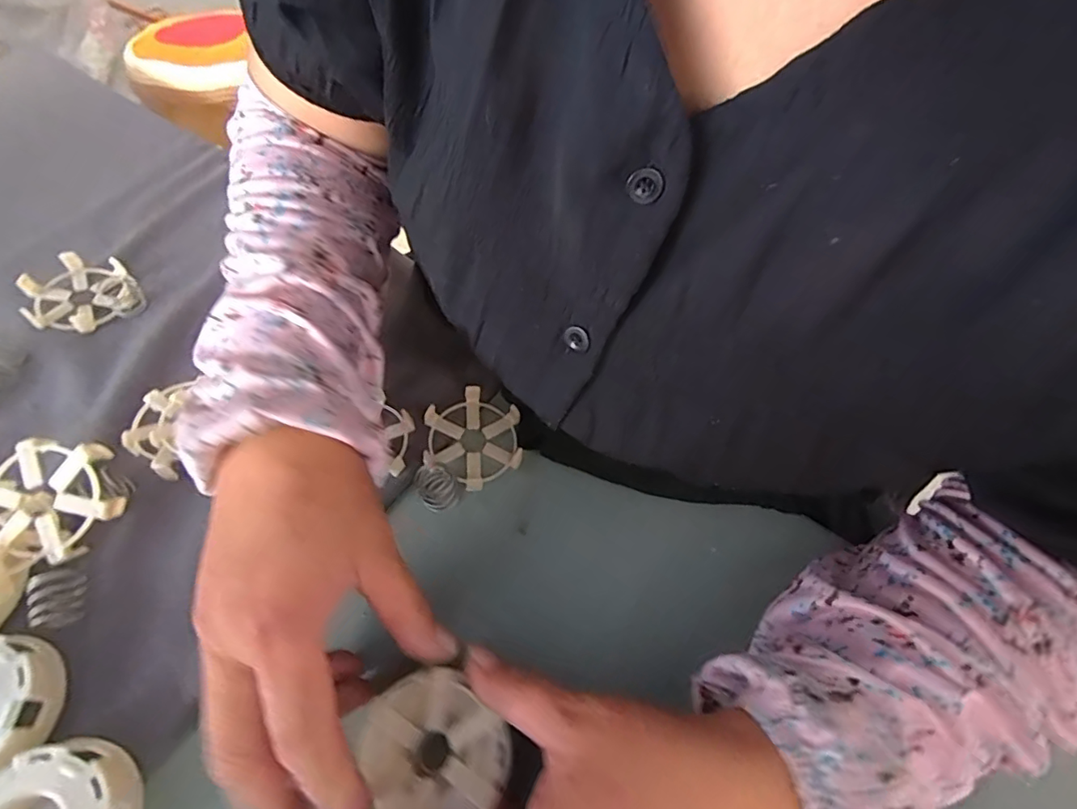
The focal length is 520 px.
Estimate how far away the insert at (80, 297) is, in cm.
36.9
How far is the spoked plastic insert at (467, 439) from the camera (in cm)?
32.4
